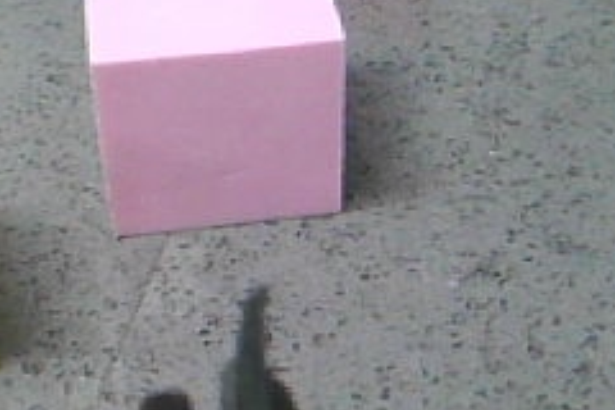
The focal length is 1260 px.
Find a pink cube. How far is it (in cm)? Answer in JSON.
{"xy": [216, 39], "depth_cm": 30.5}
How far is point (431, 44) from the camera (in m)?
0.398
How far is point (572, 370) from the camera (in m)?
0.299
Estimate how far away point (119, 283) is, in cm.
32.7
